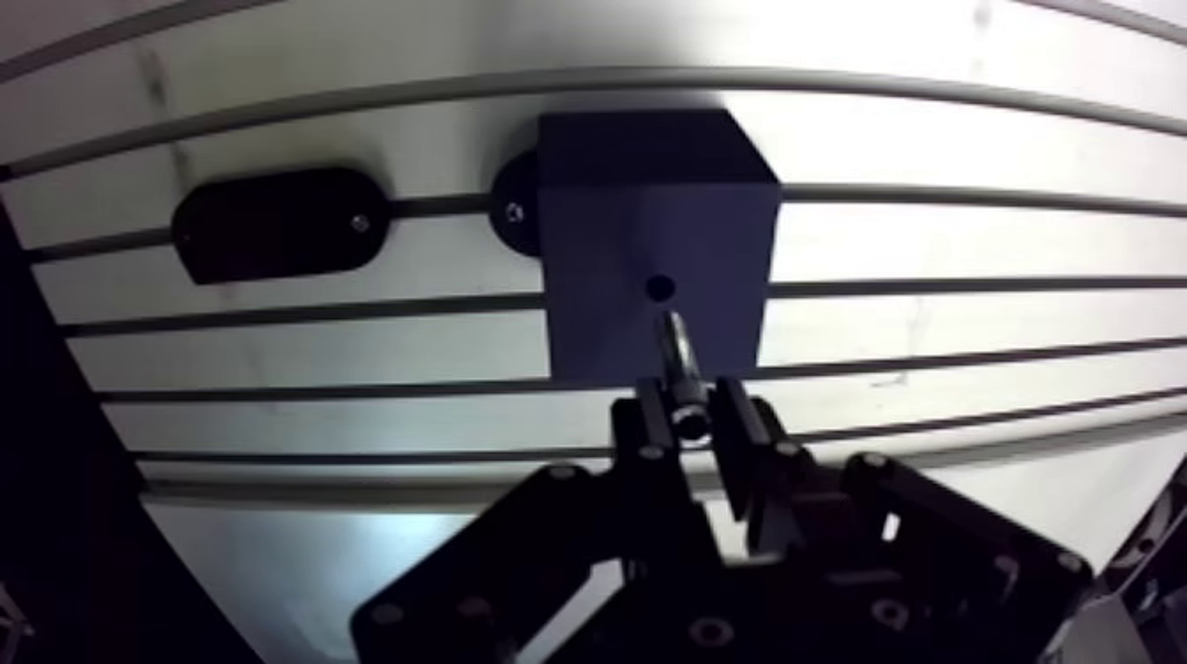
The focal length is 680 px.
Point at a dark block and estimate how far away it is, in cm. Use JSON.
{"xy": [657, 179], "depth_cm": 19.9}
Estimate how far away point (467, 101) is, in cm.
24.8
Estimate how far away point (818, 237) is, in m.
0.286
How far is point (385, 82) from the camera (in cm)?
24.0
